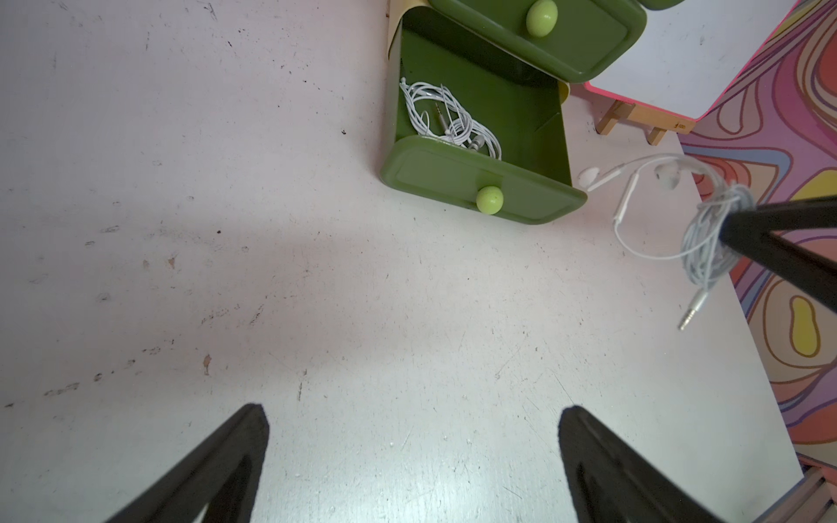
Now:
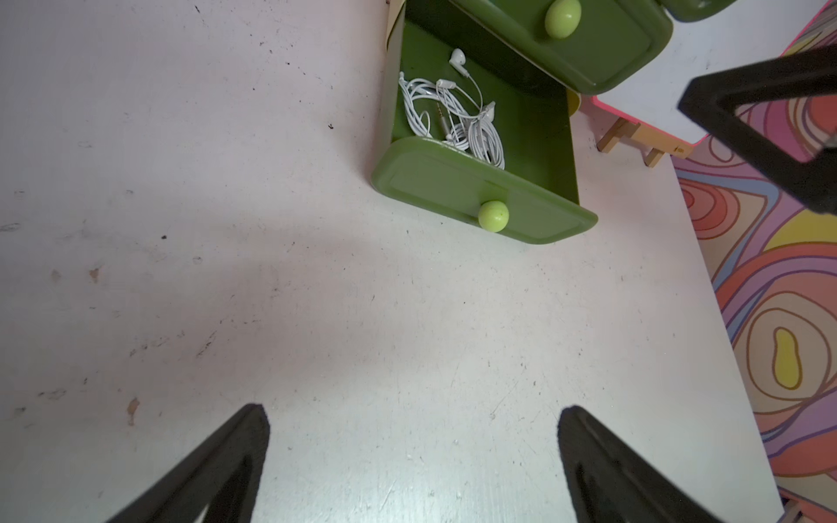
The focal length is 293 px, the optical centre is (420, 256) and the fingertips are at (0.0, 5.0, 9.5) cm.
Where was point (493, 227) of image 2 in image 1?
[489, 210]
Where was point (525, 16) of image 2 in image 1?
[509, 20]
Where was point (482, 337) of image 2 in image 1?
[486, 309]
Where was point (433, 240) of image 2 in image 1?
[437, 225]
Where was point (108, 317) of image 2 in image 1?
[184, 294]
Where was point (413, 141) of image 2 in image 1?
[413, 139]
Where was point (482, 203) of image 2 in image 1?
[479, 189]
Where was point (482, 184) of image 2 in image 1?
[477, 172]
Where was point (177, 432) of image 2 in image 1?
[239, 381]
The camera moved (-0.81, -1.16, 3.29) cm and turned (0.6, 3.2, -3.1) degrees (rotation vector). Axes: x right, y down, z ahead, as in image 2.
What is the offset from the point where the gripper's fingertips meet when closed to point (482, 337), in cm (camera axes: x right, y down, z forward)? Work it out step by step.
In image 1: (486, 309)
Lens distortion: small
Without the rotation = (486, 309) rotated by (-0.6, -3.2, 3.1) degrees = (466, 315)
Shift in y = 315 - 337 = -22 px
Pixels from centre = 315 - 256 = 59 px
Depth = (focal length * move down - pixels from centre * move ahead) / shift = (293 * (-1.16) - 59 * 3.29) / (-22) = (-339.88 - 194.11) / (-22) = -533.99 / (-22) = 24.3 cm
Right of the camera ≈ 5.2 cm
Down from the camera ≈ 6.3 cm
Offset = (right, down, depth) - fingertips = (5.2, 6.3, 24.3) - (0.0, 5.0, 9.5) = (5.2, 1.3, 14.8) cm
Would closing now pinch that exact spot? no
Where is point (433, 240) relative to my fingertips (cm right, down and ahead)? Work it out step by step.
In image 1: (437, 225)
Lens distortion: small, but non-square pixels can throw off triangulation
Estimated depth ≈ 24.6 cm
Right of the camera = (x - centre x) * depth / focal length = (433 - 420) * 24.6 / 293 = 1.1 cm
Down from the camera = (y - centre y) * depth / focal length = (240 - 256) * 24.6 / 293 = -1.3 cm
Offset = (right, down, depth) - fingertips = (1.1, -1.3, 24.6) - (0.0, 5.0, 9.5) = (1.1, -6.3, 15.1) cm
Would closing now pinch that exact spot? no
